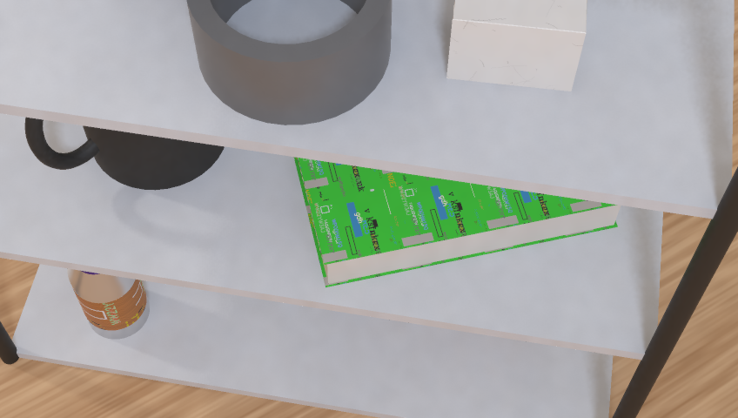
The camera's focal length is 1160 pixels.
How do the block at (x=518, y=42) and the spot at (x=117, y=195) compare, which is closer to the camera?
Answer: block at (x=518, y=42)
Find the distance between the spot at (x=552, y=373) and the camera. (in mm) Just the number.
Answer: 833
Tell me the distance between the camera and the spot at (x=230, y=97). (in mm) Just the number.
Answer: 552
Looking at this photo, is the spot at (x=117, y=178) or the spot at (x=702, y=21) farther from where the picture was taken?
Answer: spot at (x=117, y=178)
Say whether the spot at (x=556, y=388) is located less than 1000 mm from the camera that shot this. Yes or no?
Answer: yes
In this picture, how far from the camera is the spot at (x=130, y=295)? (in mm) Just the number.
Answer: 807
Measure the spot at (x=117, y=178) to the block at (x=518, y=42), straight line. (in mm) Just the number.
Answer: 298
